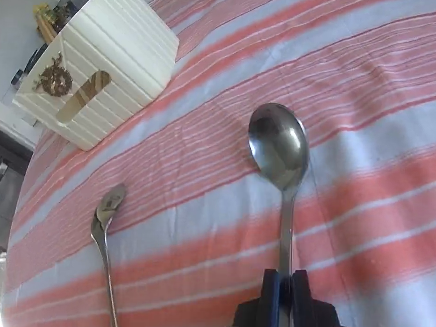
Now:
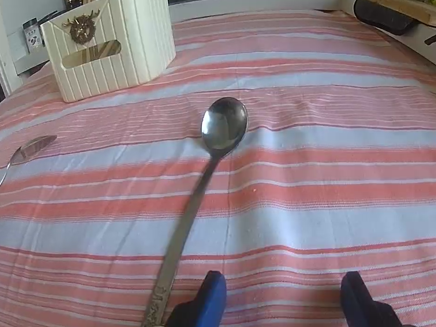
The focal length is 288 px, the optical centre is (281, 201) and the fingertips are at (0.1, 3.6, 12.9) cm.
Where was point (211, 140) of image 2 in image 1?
[272, 175]
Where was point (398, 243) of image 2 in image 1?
out of view
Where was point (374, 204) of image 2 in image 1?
out of view
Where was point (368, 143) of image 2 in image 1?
out of view
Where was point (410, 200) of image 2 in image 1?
out of view
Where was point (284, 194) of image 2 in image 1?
[412, 255]
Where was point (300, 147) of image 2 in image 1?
[406, 158]
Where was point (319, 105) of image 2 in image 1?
[398, 64]
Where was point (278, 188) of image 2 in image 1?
[401, 246]
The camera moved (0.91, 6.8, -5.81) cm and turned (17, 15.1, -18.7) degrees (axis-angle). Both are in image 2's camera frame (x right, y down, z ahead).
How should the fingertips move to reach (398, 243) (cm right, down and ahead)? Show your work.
Match in image 1: out of view, so can't triangulate
Depth ≈ 13.7 cm
Right of the camera ≈ 6.0 cm
Down from the camera ≈ 2.2 cm
From the fingertips = (right, down, depth) − fingertips = (6.0, 2.2, 13.7) − (0.1, 3.6, 12.9) = (5.9, -1.4, 0.8) cm
Is that point where the fingertips would close? no
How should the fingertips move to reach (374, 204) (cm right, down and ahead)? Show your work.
Match in image 1: out of view, so can't triangulate
Depth ≈ 15.7 cm
Right of the camera = (x − centre x) × depth / focal length = (374 − 281) × 15.7 / 288 = 5.1 cm
Down from the camera = (y − centre y) × depth / focal length = (204 − 201) × 15.7 / 288 = 0.2 cm
From the fingertips = (right, down, depth) − fingertips = (5.1, 0.2, 15.7) − (0.1, 3.6, 12.9) = (5.0, -3.4, 2.8) cm
Is that point where the fingertips would close? no
